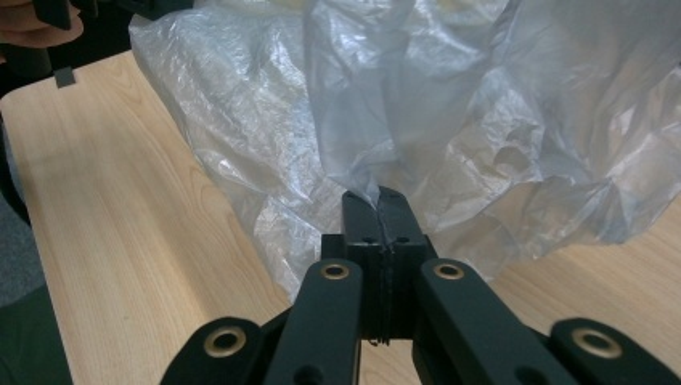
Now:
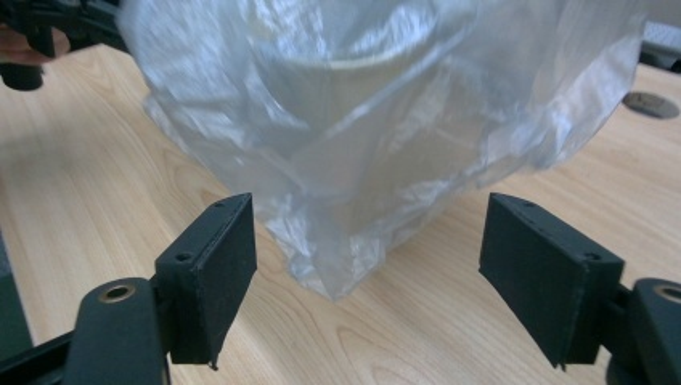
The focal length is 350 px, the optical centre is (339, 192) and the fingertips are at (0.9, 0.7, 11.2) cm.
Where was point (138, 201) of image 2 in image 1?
[167, 222]
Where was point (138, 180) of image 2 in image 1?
[166, 199]
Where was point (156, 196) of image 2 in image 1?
[184, 218]
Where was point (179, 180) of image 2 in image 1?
[205, 201]
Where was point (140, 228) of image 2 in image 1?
[170, 257]
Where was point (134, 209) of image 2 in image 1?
[162, 232]
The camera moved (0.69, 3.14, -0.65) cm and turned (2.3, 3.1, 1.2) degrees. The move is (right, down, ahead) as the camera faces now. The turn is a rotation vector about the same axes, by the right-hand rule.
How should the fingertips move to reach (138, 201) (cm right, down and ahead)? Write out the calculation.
Match in image 1: (167, 222)
Lens distortion: small
Without the rotation = (167, 222) rotated by (-2.3, -3.1, -1.2) degrees = (143, 241)
Shift in y = 241 − 201 = 40 px
Pixels from centre = 241 − 192 = 49 px
Depth = (focal length × move down − pixels from centre × move ahead) ÷ shift = (350 × 3.14 − 49 × (-0.65)) ÷ 40 = (1099 − (-31.85)) ÷ 40 = 1130.85 ÷ 40 = 28.3 cm
Right of the camera = (x − centre x) × depth ÷ focal length = (138 − 339) × 28.3 ÷ 350 = -16.3 cm
Down from the camera = (y − centre y) × depth ÷ focal length = (201 − 192) × 28.3 ÷ 350 = 0.7 cm
Offset = (right, down, depth) − fingertips = (-16.3, 0.7, 28.3) − (0.9, 0.7, 11.2) = (-17.2, 0.0, 17.1) cm
Is that point where the fingertips would close? no
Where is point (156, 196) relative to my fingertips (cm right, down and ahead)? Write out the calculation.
Match in image 1: (184, 218)
Lens distortion: small
Without the rotation = (184, 218) rotated by (-2.3, -3.1, -1.2) degrees = (161, 237)
Shift in y = 237 − 196 = 41 px
Pixels from centre = 237 − 192 = 45 px
Depth = (focal length × move down − pixels from centre × move ahead) ÷ shift = (350 × 3.14 − 45 × (-0.65)) ÷ 41 = (1099 − (-29.25)) ÷ 41 = 1128.25 ÷ 41 = 27.5 cm
Right of the camera = (x − centre x) × depth ÷ focal length = (156 − 339) × 27.5 ÷ 350 = -14.4 cm
Down from the camera = (y − centre y) × depth ÷ focal length = (196 − 192) × 27.5 ÷ 350 = 0.3 cm
Offset = (right, down, depth) − fingertips = (-14.4, 0.3, 27.5) − (0.9, 0.7, 11.2) = (-15.3, -0.4, 16.3) cm
Is that point where the fingertips would close? no
